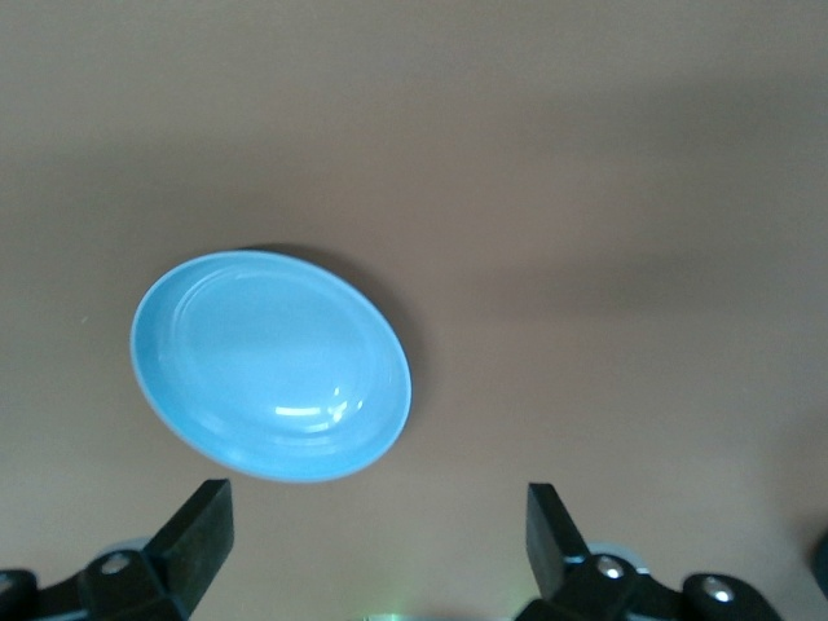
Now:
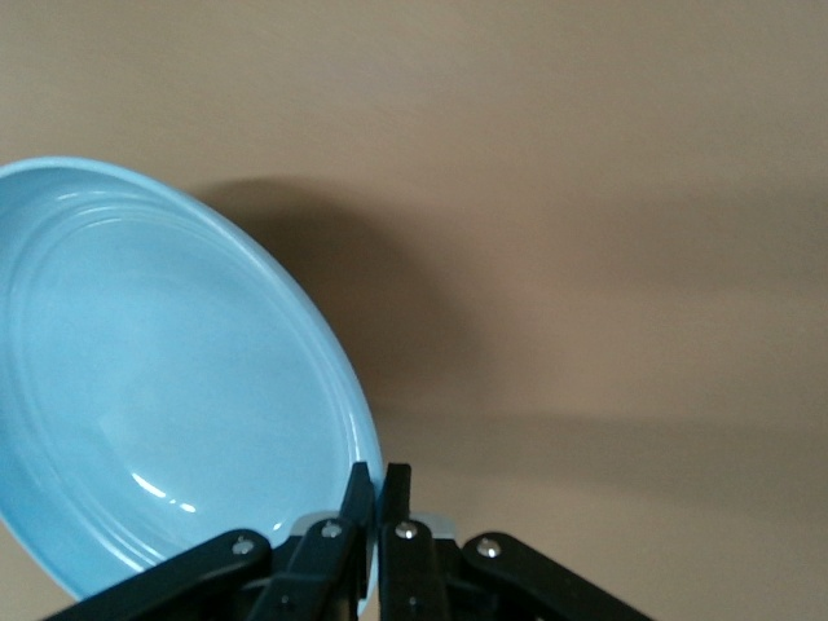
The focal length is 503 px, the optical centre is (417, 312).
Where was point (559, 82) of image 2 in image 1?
[428, 137]
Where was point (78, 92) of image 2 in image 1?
[106, 142]
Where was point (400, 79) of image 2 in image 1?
[338, 135]
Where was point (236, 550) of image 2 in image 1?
on the gripper
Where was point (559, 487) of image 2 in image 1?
[452, 358]
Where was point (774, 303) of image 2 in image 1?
[547, 246]
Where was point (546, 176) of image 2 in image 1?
[426, 187]
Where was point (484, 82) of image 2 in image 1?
[387, 137]
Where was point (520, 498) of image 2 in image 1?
[431, 369]
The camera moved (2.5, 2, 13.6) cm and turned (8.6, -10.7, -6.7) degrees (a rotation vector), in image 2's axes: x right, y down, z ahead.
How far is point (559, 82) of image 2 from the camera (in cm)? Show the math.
Match in image 1: (428, 137)
Lens distortion: small
With the camera's turn undone = (428, 137) rotated by (-8.6, 10.7, 6.7) degrees = (537, 223)
Parallax in y = 223 - 82 = 141 px
Pixels from centre = 223 - 312 = -89 px
Depth = (focal length · move down - pixels from centre · move ahead) / parallax = (503 · 2 - (-89) · 13.6) / 141 = (1006 - (-1210.4)) / 141 = 2216.4 / 141 = 15.7 cm
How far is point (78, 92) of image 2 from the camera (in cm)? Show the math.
Match in image 1: (106, 142)
Lens distortion: small
With the camera's turn undone = (106, 142) rotated by (-8.6, 10.7, 6.7) degrees = (247, 208)
Parallax in x = 247 - 78 = 169 px
Pixels from centre = 247 - 417 = -170 px
Depth = (focal length · move right - pixels from centre · move ahead) / parallax = (503 · 2.5 - (-170) · 13.6) / 169 = (1257.5 - (-2312)) / 169 = 3569.5 / 169 = 21.1 cm
